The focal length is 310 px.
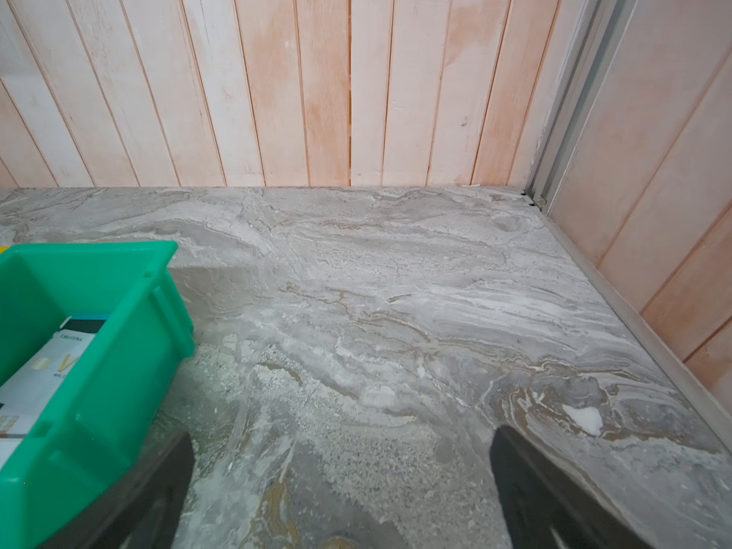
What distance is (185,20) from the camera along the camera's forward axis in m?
0.36

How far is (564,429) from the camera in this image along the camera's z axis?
0.21 m

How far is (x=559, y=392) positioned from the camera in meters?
0.23

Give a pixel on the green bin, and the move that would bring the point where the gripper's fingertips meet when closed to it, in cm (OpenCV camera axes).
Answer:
(111, 404), offset (-12.7, 1.4, 5.5)

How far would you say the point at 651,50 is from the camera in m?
0.31

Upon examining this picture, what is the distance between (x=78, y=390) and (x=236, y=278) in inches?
7.15

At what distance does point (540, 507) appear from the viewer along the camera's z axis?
0.08 m

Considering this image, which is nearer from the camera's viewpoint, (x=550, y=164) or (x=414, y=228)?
(x=414, y=228)

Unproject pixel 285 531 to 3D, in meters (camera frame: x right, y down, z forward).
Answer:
(-0.043, 0.126, 0.159)

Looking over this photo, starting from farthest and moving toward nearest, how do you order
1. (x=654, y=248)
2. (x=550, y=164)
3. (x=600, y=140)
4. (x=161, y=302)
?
(x=550, y=164) > (x=600, y=140) > (x=654, y=248) > (x=161, y=302)

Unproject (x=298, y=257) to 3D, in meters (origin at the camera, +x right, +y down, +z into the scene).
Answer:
(-0.076, -0.018, 0.331)

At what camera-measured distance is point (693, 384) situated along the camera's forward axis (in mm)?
240

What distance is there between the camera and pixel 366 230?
370 mm

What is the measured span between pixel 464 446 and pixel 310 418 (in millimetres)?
98

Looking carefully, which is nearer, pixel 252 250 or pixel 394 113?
pixel 252 250

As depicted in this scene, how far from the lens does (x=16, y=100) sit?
40.1 cm

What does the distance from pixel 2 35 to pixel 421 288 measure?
61.2 cm

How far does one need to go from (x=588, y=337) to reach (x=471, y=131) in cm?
28.9
